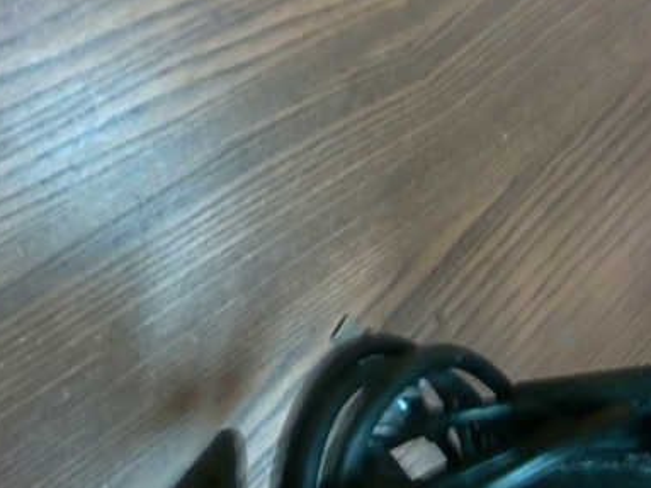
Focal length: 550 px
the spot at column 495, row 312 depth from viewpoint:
30 cm.
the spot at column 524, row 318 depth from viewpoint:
31 cm.
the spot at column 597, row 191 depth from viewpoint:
33 cm.
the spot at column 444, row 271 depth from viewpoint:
29 cm.
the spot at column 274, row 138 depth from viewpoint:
25 cm.
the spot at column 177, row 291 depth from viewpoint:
23 cm.
